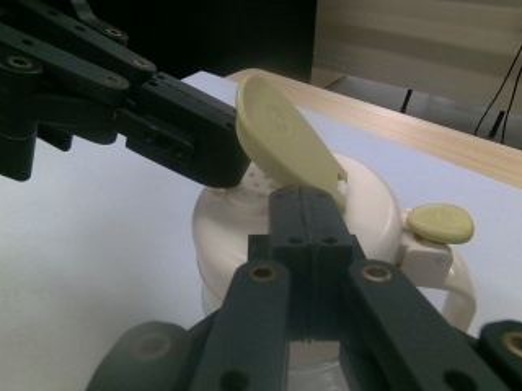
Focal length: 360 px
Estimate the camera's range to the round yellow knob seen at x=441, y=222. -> The round yellow knob seen at x=441, y=222 is at a depth of 122 millimetres.
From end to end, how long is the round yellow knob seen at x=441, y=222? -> The actual length of the round yellow knob seen at x=441, y=222 is close to 22 millimetres.
